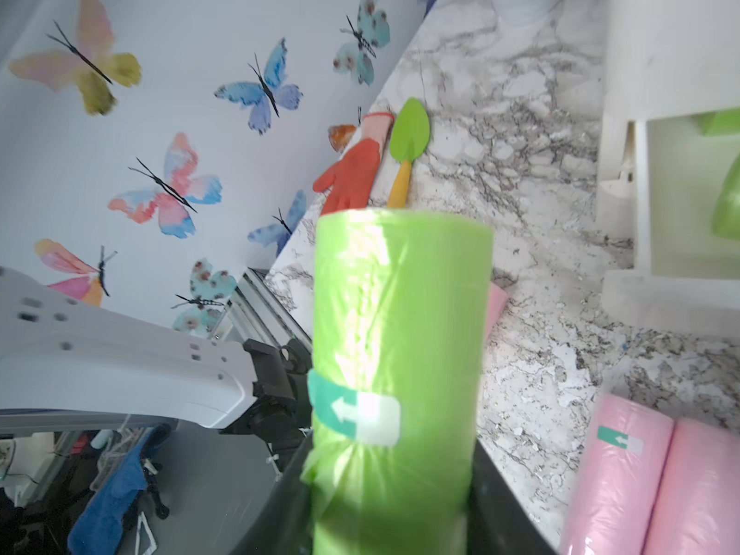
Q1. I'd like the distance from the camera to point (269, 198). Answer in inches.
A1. 23.5

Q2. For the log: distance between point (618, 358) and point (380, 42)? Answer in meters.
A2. 0.635

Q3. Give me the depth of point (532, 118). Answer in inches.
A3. 15.4

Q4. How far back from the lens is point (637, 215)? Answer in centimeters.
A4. 17.7

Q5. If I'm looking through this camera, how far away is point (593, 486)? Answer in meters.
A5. 0.229

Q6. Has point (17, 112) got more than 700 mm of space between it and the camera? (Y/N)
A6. N

